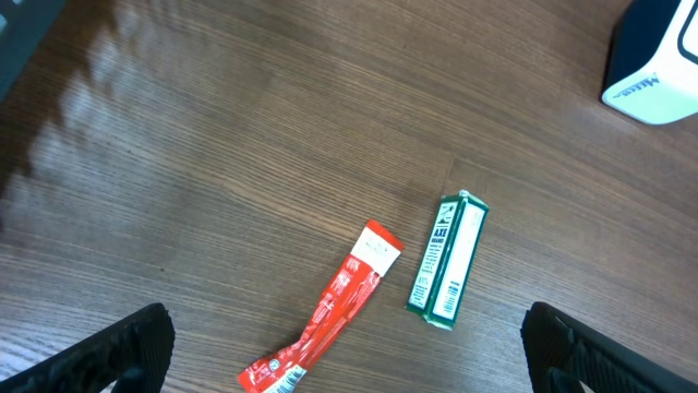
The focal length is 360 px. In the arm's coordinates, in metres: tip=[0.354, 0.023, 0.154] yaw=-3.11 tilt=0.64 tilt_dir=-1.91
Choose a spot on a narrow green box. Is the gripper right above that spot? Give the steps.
Narrow green box: pixel (454, 239)
Spot straight below the gripper: (287, 274)
Offset right in the image ≈ 0.118 m
Offset up in the image ≈ 0.026 m
Image right, in the arm's axes = (cos(yaw), sin(yaw)) = (cos(-3.11), sin(-3.11)) = (-1.000, -0.032)
Image up, in the arm's axes = (-sin(yaw), cos(yaw)) = (0.032, -1.000)
Move = offset right × image right + offset up × image up = 0.118 × (-1.000, -0.032) + 0.026 × (0.032, -1.000) = (-0.117, -0.030) m
Goal = tip + move = (0.354, 0.023) + (-0.117, -0.030) = (0.237, -0.007) m
Length of the move = √((-0.117)² + (-0.030)²) = 0.121 m
Lined up (within 0.02 m)? 0.121 ≥ 0.02, so no
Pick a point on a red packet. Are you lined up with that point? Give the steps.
Red packet: pixel (273, 376)
Spot straight below the gripper: (287, 274)
Offset right in the image ≈ -0.008 m
Offset up in the image ≈ -0.067 m
Image right, in the arm's axes = (cos(yaw), sin(yaw)) = (cos(-3.11), sin(-3.11)) = (-1.000, -0.032)
Image up, in the arm's axes = (-sin(yaw), cos(yaw)) = (0.032, -1.000)
Move = offset right × image right + offset up × image up = -0.008 × (-1.000, -0.032) + (-0.067) × (0.032, -1.000) = (0.006, 0.067) m
Goal = tip + move = (0.354, 0.023) + (0.006, 0.067) = (0.360, 0.090) m
Length of the move = √(0.006² + 0.067²) = 0.067 m
Lined up (within 0.02 m)? 0.067 ≥ 0.02, so no
